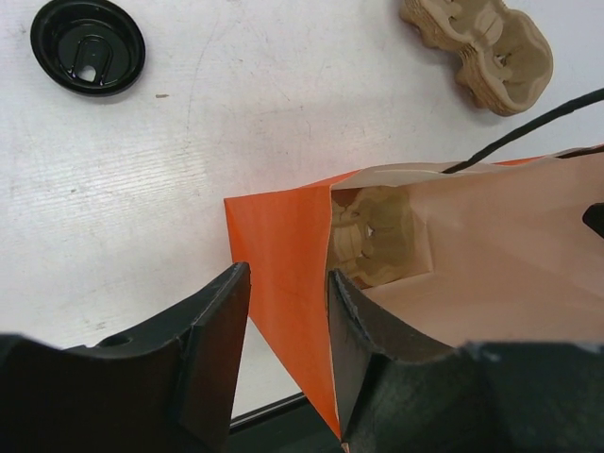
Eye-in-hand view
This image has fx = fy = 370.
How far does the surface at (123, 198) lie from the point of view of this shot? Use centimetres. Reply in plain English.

The photo places the surface at (123, 198) at a depth of 35.6 cm.

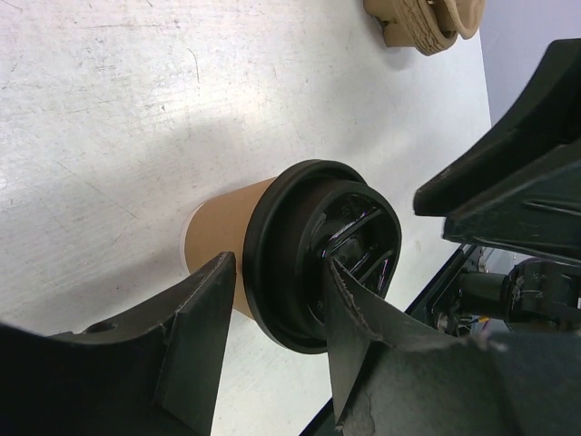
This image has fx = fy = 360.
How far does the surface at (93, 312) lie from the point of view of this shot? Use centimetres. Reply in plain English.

The photo places the surface at (93, 312) at a depth of 18.4 cm.

